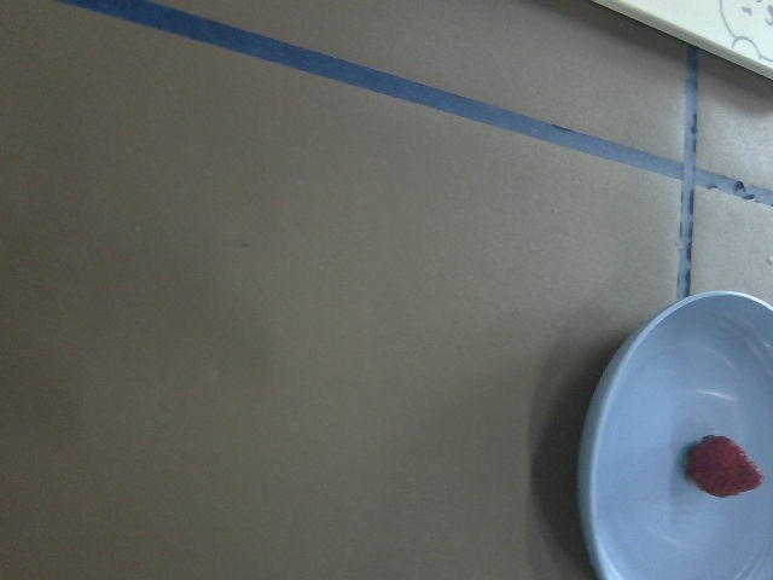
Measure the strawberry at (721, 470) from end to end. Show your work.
Real span ~ 3.0 cm
Edge pixels: (702, 490), (743, 449)
Span in the image = sqrt((743 - 702)**2 + (490 - 449)**2) = 58 px
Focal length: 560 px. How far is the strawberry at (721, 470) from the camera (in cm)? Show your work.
Depth = focal length * real span / span in the image = 560 * 3.0 / 58 = 29.0 cm
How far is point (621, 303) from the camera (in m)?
0.301
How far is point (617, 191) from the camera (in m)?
0.308
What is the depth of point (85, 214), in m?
0.215
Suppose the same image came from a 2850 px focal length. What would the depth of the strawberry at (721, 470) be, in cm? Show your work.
Depth = focal length * real span / span in the image = 2850 * 3.0 / 58 = 147.4 cm
